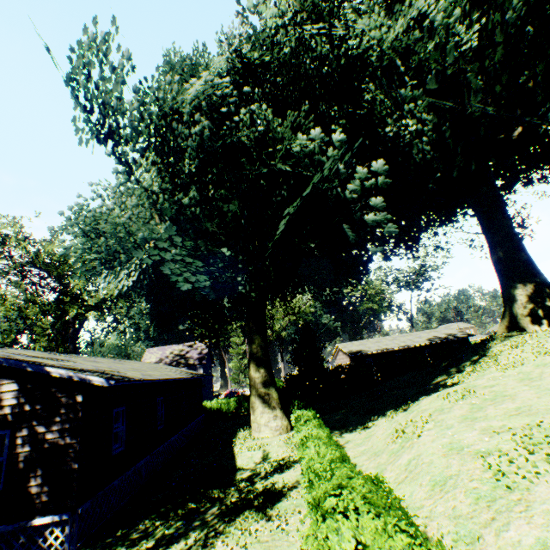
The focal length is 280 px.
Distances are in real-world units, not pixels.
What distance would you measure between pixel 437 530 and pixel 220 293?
13540mm

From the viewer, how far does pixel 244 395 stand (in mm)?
31781

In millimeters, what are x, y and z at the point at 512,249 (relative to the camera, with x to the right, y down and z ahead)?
(14568, -1554, 16859)

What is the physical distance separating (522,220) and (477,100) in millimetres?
26613

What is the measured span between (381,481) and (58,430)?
31.7 feet

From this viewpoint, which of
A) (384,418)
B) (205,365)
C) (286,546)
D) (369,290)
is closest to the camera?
(286,546)

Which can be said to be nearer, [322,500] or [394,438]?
[322,500]

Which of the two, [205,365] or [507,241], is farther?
[205,365]

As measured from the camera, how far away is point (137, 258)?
1520cm

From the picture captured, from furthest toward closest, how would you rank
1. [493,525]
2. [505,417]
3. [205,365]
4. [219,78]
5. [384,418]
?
[205,365]
[219,78]
[384,418]
[505,417]
[493,525]

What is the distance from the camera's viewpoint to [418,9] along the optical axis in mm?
14961

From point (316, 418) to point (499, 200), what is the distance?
1760 centimetres

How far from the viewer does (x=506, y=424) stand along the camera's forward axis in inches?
312

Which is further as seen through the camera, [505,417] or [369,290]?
[369,290]

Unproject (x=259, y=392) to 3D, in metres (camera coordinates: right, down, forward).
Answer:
(-1.01, 7.44, 17.45)

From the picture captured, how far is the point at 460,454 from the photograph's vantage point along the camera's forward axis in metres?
7.29

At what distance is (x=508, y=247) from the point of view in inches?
669

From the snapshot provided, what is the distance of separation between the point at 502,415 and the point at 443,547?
8070 millimetres

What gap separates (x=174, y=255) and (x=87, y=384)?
7.12m

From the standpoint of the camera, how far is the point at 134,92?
8484 mm

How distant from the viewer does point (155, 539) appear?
7.83m

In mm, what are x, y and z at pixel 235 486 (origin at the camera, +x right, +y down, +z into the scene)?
(-1567, 8305, 10781)

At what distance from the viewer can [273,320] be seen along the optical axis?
194 feet
